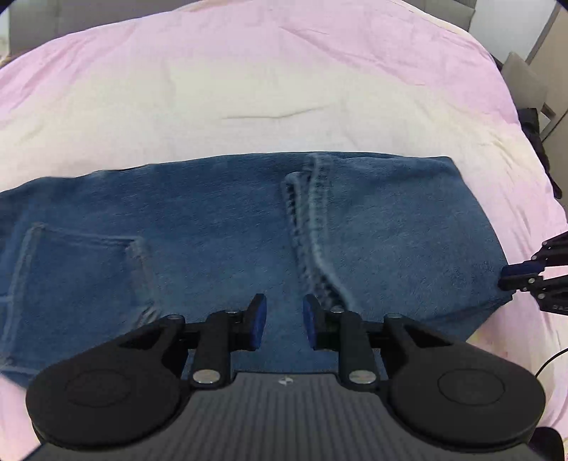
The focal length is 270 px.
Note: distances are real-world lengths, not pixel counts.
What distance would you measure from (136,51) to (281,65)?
24.0 centimetres

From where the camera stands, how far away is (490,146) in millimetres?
350

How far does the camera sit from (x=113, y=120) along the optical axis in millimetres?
230

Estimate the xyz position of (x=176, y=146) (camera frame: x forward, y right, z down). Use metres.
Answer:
(0.231, -0.108, -0.093)

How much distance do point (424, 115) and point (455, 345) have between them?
1.226ft

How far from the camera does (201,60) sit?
29.1cm

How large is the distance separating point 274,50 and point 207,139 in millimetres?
223

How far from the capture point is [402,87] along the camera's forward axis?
0.357m

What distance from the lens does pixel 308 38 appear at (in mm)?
378

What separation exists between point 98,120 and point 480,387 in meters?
0.369

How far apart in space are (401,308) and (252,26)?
0.508m

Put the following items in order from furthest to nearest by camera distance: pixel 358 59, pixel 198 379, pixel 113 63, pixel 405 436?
pixel 358 59
pixel 113 63
pixel 198 379
pixel 405 436

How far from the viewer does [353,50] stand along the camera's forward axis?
0.391 m

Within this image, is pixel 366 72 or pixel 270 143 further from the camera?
pixel 366 72

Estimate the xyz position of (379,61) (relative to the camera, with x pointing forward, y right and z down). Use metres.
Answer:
(0.391, 0.169, -0.335)

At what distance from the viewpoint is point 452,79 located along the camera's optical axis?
1.521 ft

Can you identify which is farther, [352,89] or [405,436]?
[352,89]

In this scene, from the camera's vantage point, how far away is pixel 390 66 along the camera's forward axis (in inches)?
15.46

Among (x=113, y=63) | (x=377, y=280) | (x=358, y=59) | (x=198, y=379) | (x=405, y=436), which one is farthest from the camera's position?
(x=358, y=59)

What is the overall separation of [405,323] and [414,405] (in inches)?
1.85

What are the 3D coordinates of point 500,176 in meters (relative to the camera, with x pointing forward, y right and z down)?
(0.311, 0.332, -0.103)

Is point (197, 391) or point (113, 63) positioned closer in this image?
point (197, 391)

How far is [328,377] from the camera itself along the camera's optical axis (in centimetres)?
6.3
